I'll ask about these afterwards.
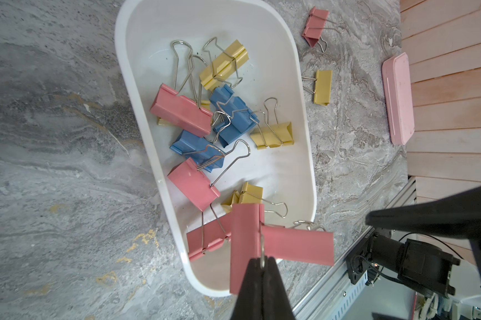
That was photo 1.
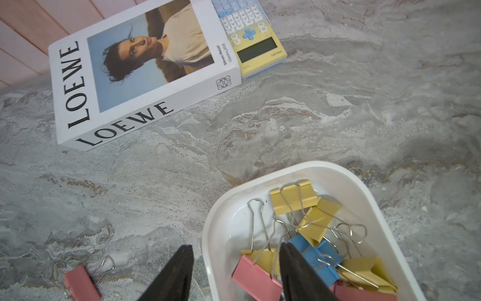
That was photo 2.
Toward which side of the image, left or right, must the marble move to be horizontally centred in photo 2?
left
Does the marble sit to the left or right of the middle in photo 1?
left
